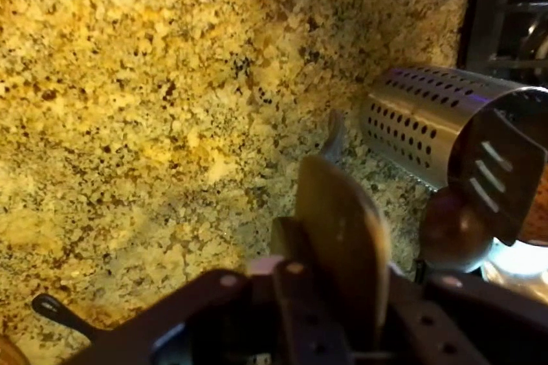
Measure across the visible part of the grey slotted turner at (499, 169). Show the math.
Actual span ~ 7.4 cm
Opposite edges: (482, 219), (514, 127)
Span in pixels = sqrt((514 - 482)**2 + (219 - 127)**2) = 97 px
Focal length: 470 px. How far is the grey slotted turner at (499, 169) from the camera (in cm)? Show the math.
Depth = focal length * actual span / span in pixels = 470 * 7.4 / 97 = 35.9 cm
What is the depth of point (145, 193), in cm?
56.2
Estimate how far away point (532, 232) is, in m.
0.372
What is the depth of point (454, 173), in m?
0.407
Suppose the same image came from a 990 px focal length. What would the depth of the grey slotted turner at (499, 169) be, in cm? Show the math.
Depth = focal length * actual span / span in pixels = 990 * 7.4 / 97 = 75.5 cm
